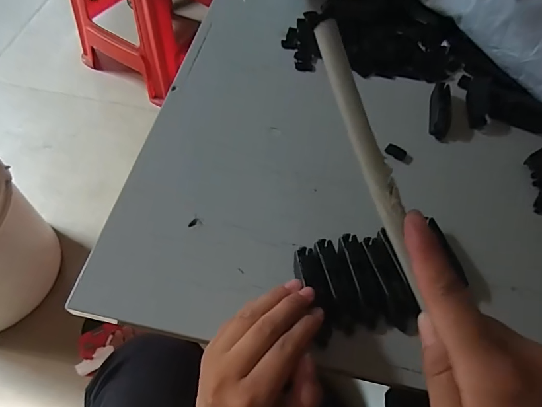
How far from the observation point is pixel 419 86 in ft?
1.46

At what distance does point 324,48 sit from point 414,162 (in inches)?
9.11

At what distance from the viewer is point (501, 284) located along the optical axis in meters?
0.34

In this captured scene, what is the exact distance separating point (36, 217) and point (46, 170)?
0.24 meters

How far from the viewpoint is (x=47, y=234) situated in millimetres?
862

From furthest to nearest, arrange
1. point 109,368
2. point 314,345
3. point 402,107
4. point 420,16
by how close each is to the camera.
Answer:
point 420,16
point 402,107
point 109,368
point 314,345

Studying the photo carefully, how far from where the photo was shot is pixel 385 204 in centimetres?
19.9

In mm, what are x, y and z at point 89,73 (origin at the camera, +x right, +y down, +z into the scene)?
(-522, -376, 1112)

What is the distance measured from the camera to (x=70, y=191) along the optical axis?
0.99 metres

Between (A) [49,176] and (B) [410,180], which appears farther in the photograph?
(A) [49,176]

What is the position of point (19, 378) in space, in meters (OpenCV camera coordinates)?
(-0.507, 0.354, 0.779)

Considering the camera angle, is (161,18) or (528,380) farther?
(161,18)

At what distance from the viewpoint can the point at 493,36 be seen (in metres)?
0.44

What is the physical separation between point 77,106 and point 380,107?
98.0 centimetres

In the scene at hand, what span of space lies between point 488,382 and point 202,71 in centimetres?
38.7

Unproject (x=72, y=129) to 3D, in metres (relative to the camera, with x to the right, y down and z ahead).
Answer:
(-0.556, -0.206, 1.082)

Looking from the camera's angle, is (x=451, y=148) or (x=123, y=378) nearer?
(x=123, y=378)

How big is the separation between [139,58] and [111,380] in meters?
0.91

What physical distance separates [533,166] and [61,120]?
1.13 m

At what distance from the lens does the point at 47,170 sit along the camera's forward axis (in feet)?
3.30

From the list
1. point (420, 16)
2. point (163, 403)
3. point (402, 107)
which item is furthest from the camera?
point (420, 16)

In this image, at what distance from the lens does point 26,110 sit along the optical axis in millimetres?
1104

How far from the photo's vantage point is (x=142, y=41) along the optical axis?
102.2 centimetres
